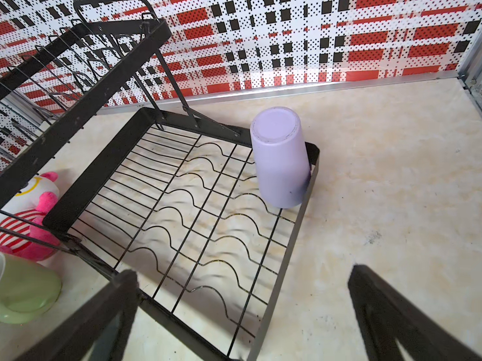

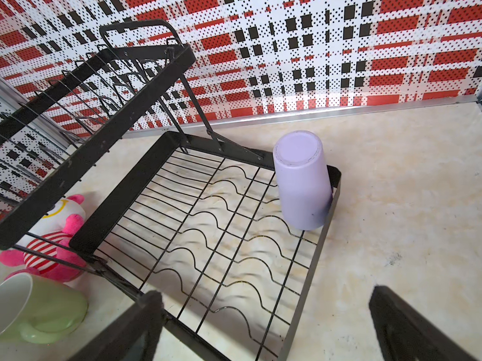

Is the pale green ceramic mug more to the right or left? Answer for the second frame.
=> Left
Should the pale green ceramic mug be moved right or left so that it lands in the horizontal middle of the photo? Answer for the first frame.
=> Right
